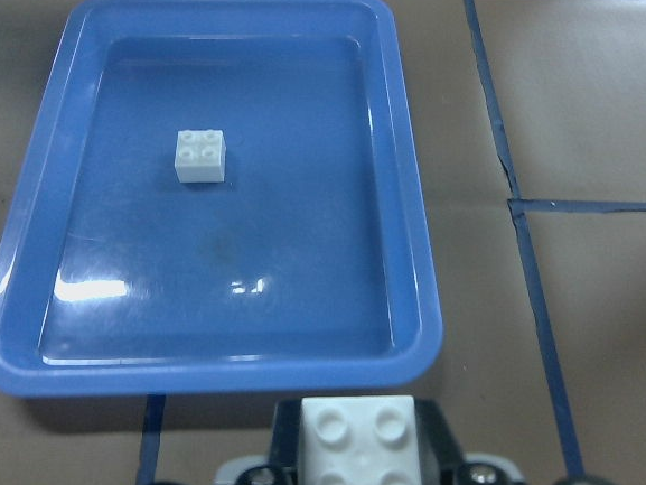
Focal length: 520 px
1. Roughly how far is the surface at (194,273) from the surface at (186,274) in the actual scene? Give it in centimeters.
0.5 centimeters
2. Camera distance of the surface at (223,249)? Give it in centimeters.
35.0 centimeters
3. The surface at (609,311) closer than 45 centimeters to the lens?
yes
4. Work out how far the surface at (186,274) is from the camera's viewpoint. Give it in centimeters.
34.0 centimeters
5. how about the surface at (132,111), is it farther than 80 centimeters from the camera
no
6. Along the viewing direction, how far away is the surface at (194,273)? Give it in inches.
13.4 inches
